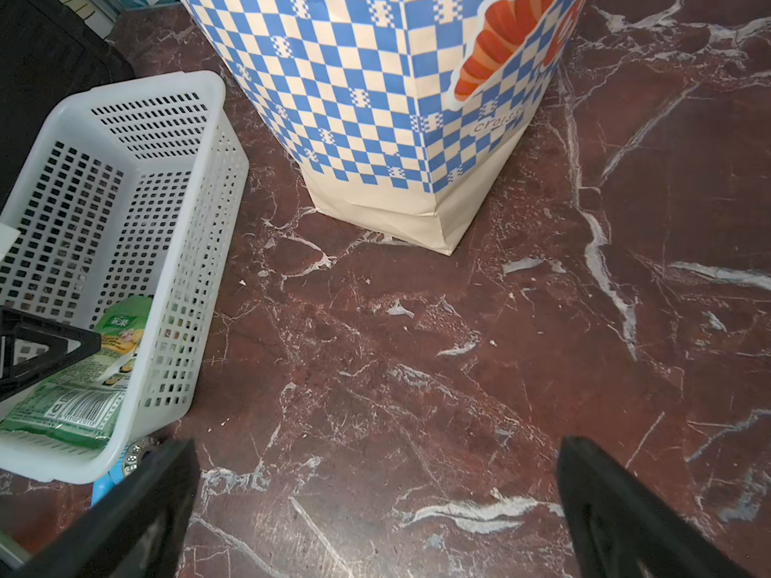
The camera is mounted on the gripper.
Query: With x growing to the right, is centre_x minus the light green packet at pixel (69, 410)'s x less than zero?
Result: No
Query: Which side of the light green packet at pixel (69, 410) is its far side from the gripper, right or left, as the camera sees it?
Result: Left
